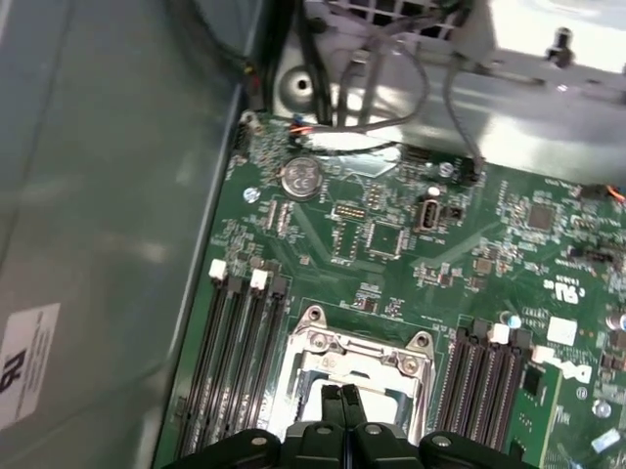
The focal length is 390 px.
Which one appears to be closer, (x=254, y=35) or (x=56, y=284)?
(x=56, y=284)

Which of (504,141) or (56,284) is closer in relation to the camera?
(56,284)

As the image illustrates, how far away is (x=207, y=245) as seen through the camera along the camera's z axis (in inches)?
7.92

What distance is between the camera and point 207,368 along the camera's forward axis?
0.194 m

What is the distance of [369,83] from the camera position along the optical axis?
0.706 ft

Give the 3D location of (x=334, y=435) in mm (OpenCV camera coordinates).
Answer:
(6, 52, 103)

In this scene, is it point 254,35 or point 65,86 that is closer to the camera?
point 65,86

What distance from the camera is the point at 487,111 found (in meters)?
0.211

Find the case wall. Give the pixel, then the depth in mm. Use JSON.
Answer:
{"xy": [98, 195], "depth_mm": 109}

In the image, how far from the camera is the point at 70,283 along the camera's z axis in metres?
0.106

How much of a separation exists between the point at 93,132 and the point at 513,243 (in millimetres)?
186

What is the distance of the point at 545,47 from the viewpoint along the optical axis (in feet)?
0.386

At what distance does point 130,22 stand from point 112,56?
0.012 m

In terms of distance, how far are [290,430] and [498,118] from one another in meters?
0.191

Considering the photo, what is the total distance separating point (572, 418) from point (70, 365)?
8.63 inches

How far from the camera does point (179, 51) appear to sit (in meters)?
0.133

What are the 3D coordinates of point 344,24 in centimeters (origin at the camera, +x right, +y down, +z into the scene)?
(1.8, -11.8, 21.1)

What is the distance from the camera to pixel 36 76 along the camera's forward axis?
3.17 inches
